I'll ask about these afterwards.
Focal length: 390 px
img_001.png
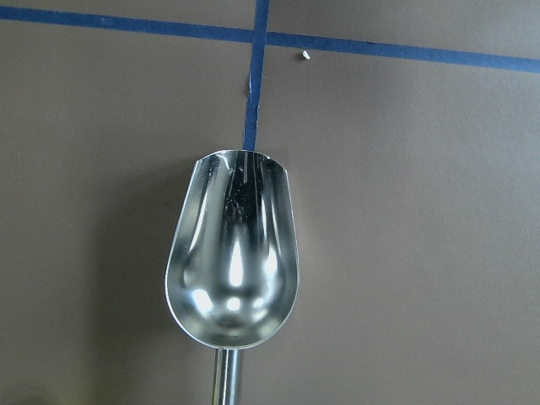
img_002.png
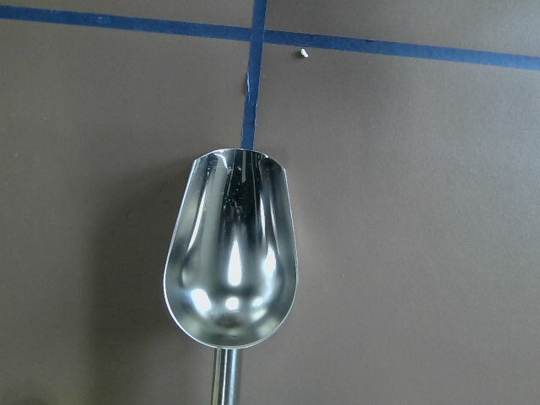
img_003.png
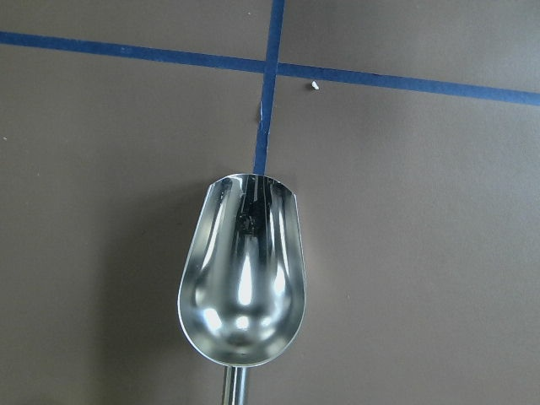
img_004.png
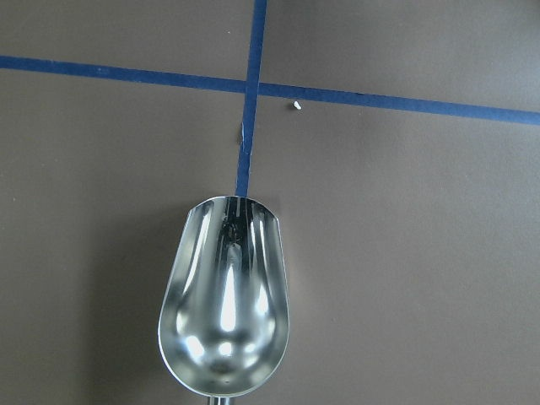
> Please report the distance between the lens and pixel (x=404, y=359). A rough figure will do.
~34 centimeters.
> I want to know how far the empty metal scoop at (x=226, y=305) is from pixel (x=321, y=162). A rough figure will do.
~14 centimeters.
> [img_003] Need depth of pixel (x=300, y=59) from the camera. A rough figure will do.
~33 centimeters.
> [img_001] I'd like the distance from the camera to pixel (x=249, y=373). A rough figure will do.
~33 centimeters.
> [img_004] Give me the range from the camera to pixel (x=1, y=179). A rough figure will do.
~32 centimeters.
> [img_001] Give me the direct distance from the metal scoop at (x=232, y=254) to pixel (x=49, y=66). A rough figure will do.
~21 centimeters.
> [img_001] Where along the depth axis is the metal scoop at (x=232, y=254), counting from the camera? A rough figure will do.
~30 centimeters.
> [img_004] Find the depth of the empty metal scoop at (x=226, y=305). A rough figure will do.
~30 centimeters.
